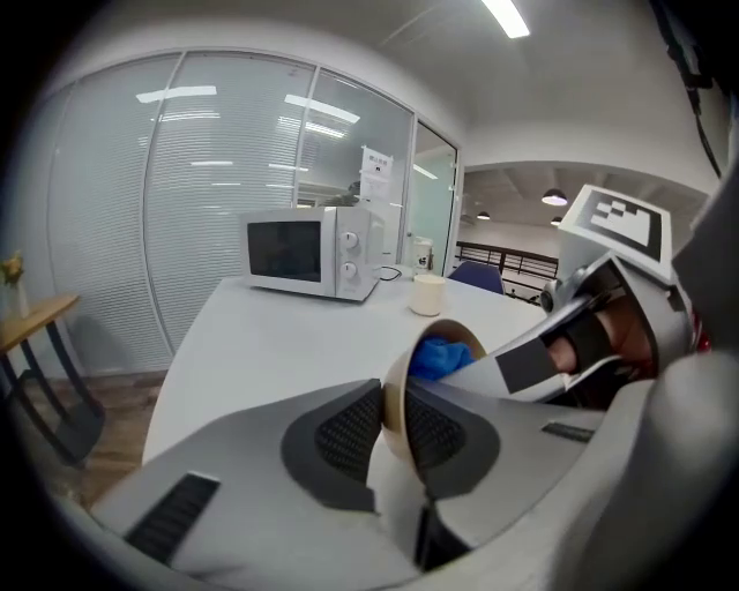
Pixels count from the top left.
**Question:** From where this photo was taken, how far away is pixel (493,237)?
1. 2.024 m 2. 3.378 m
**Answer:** 2

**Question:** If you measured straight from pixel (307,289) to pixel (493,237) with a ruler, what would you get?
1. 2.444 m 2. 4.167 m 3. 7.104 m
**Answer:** 2

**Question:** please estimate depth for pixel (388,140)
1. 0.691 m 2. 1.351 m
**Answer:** 2

